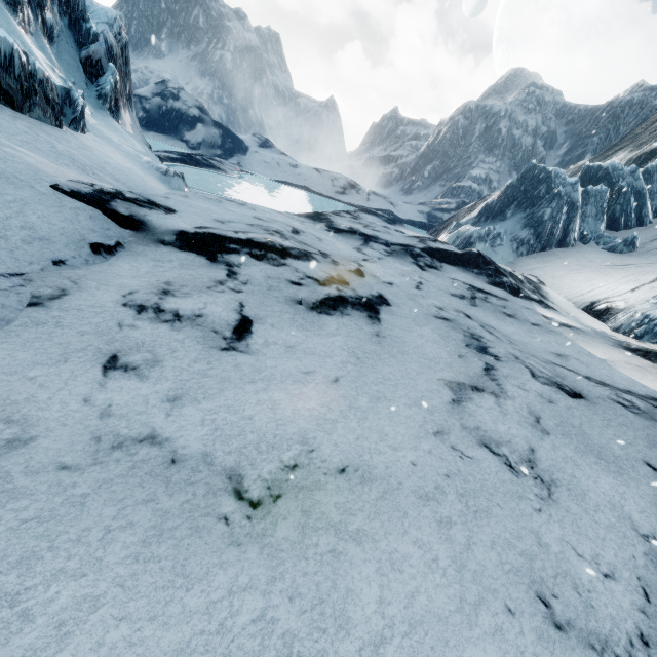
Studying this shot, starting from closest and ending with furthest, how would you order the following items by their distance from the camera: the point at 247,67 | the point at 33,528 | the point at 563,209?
the point at 33,528
the point at 563,209
the point at 247,67

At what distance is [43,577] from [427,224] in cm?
4135

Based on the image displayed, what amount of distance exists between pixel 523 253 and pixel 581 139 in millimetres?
57906

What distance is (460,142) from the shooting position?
62.3 m

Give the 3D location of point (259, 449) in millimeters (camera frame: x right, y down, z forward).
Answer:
(-614, 1069, 2910)

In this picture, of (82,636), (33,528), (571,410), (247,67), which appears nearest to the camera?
(82,636)

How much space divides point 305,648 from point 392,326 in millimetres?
5332

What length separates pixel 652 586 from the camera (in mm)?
2893

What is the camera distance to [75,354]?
3230 millimetres

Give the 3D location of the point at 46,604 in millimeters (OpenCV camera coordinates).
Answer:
(-1476, 1444, 1721)

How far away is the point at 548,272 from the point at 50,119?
23794 millimetres

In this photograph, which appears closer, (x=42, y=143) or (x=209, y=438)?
(x=209, y=438)

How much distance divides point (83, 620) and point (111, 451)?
3.48 ft

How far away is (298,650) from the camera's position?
185 cm

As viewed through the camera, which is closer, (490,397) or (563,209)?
(490,397)

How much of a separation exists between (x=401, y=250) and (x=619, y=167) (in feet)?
88.8

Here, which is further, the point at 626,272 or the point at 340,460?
the point at 626,272

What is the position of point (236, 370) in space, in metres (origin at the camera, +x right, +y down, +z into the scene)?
(-1.05, 0.48, 3.76)

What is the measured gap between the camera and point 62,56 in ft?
39.2

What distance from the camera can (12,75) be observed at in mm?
7438

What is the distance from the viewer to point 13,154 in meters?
5.97

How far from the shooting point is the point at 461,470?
3.44 m

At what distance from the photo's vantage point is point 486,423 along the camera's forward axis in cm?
429
